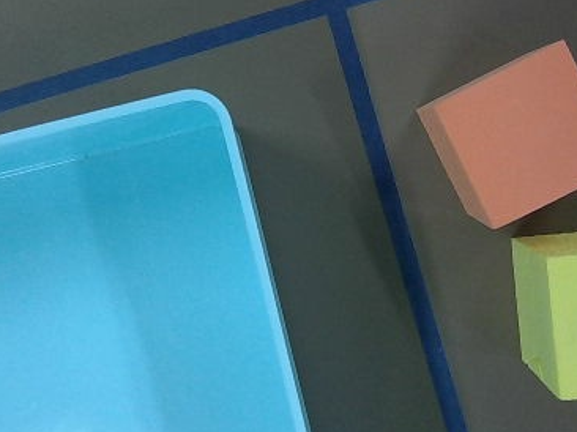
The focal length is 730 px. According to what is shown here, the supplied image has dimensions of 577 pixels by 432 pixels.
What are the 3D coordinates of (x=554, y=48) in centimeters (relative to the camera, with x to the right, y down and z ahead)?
(11.4, -7.2, 30.9)

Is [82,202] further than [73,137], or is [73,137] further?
[82,202]

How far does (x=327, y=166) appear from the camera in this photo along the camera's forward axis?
37.5 cm

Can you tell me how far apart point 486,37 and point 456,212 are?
90mm

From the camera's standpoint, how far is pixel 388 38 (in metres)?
0.37

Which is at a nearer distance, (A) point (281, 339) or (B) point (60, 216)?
(A) point (281, 339)

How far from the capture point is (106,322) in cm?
38.5

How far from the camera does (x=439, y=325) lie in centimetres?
38.2

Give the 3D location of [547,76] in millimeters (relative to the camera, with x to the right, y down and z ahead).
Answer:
(111, -60, 310)

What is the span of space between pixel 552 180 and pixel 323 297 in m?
0.13

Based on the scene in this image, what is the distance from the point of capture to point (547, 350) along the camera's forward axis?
334 mm

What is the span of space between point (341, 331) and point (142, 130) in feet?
0.48

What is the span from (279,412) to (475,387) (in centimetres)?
10.2

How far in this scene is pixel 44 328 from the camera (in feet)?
1.27

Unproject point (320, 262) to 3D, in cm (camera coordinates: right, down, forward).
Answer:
(1.7, 2.4, 38.1)

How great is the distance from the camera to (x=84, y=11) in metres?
0.37

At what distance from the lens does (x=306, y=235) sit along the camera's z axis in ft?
1.25

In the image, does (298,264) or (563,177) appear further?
(298,264)

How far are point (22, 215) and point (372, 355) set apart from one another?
0.20 m

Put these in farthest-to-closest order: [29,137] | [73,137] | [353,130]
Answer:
[353,130], [73,137], [29,137]

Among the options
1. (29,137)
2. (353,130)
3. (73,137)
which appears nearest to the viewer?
(29,137)

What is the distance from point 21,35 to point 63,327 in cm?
15.3

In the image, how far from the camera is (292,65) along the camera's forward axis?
369 mm
